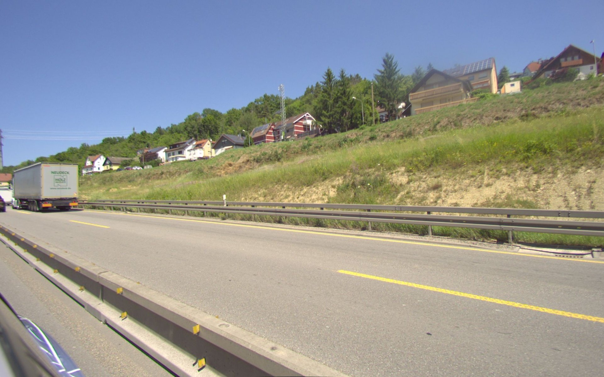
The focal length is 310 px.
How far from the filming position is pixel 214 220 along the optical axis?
1570 cm

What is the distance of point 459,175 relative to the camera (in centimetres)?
1399

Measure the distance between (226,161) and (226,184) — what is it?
31.4m

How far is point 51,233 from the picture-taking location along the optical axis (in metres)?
12.3

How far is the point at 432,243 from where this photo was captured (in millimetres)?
8258

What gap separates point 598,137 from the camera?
1223cm

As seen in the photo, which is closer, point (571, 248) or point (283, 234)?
point (571, 248)

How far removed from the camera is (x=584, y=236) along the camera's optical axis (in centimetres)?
741

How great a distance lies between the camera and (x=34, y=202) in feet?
89.4

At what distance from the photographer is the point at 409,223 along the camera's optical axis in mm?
9408

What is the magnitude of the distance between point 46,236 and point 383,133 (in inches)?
1397

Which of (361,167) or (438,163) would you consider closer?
(438,163)

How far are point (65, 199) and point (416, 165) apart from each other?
26745 mm

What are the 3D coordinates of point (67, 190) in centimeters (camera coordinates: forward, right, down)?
(2565, -1876, 24)

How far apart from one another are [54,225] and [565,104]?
36787 millimetres

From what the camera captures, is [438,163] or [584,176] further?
[438,163]

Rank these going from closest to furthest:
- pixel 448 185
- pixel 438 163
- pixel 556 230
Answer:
1. pixel 556 230
2. pixel 448 185
3. pixel 438 163

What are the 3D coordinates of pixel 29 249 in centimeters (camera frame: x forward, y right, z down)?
(679, -581, 132)

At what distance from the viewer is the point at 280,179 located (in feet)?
70.2

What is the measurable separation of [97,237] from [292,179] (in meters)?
12.2

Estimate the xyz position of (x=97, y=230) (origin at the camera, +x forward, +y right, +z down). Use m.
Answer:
(12.66, -8.07, 1.69)

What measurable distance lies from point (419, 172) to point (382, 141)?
2394 cm

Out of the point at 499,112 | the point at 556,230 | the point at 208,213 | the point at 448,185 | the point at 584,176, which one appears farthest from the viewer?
the point at 499,112
